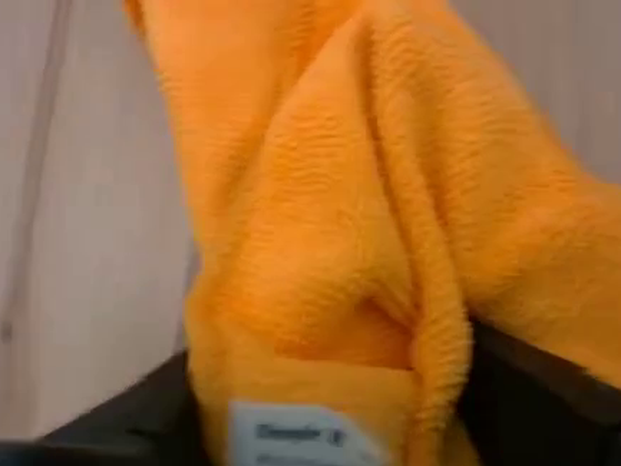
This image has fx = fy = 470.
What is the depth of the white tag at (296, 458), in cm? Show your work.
Physical size ≈ 2.5 cm
Edges: (231, 458), (385, 458)
Size in the image = 385 - 231 = 154 px
Depth = focal length · physical size / size in the image = 470 · 2.5 / 154 = 7.6 cm
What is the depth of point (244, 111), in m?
0.09
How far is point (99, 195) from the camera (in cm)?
11.0
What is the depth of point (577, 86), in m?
0.10
